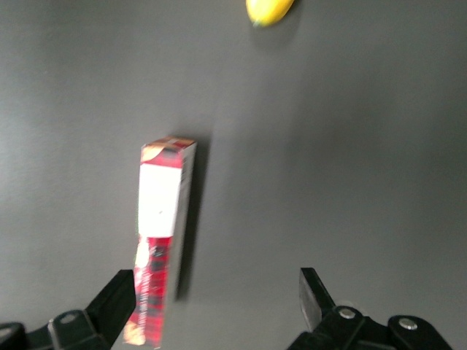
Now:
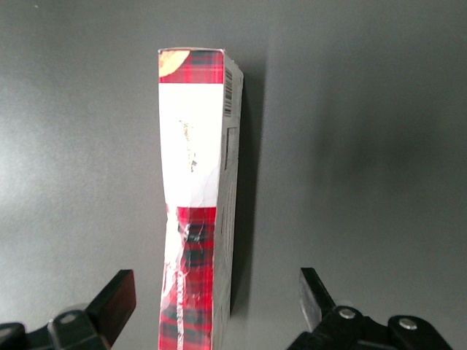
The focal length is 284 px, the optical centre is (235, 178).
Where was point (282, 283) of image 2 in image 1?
[213, 278]
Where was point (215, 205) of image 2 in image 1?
[172, 235]
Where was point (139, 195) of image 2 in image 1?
[115, 214]
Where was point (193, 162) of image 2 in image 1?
[160, 212]
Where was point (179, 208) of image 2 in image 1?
[148, 238]
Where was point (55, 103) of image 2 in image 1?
[53, 143]
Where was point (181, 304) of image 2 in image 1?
[147, 292]
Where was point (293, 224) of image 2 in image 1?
[223, 241]
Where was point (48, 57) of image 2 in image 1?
[51, 110]
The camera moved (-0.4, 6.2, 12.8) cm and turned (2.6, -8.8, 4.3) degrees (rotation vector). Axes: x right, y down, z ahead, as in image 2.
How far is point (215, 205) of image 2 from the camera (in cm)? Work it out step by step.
Same point in image 1: (172, 235)
Lens distortion: small
Without the rotation = (172, 235) rotated by (-2.6, 8.8, -4.3) degrees = (221, 250)
Shift in y = 250 − 205 = 45 px
Pixels from centre = 250 − 178 = 72 px
Depth = (focal length × move down − pixels from centre × move ahead) ÷ shift = (284 × 6.2 − 72 × 12.8) ÷ 45 = (1760.8 − 921.6) ÷ 45 = 839.2 ÷ 45 = 18.6 cm
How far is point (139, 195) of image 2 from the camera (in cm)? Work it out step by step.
Same point in image 1: (115, 214)
Lens distortion: small
Without the rotation = (115, 214) rotated by (-2.6, 8.8, -4.3) degrees = (166, 232)
Shift in y = 232 − 195 = 37 px
Pixels from centre = 232 − 178 = 54 px
Depth = (focal length × move down − pixels from centre × move ahead) ÷ shift = (284 × 6.2 − 54 × 12.8) ÷ 37 = (1760.8 − 691.2) ÷ 37 = 1069.6 ÷ 37 = 28.9 cm
